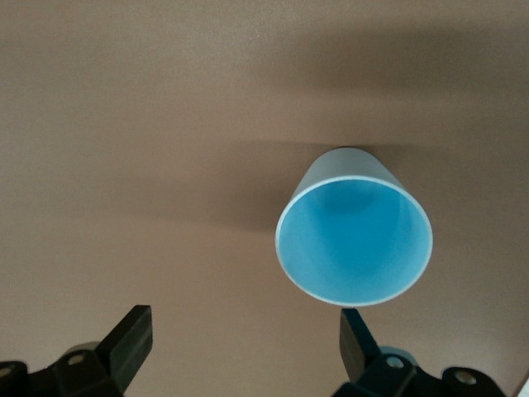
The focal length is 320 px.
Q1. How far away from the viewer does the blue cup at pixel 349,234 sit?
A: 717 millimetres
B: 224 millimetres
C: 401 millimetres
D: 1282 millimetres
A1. B

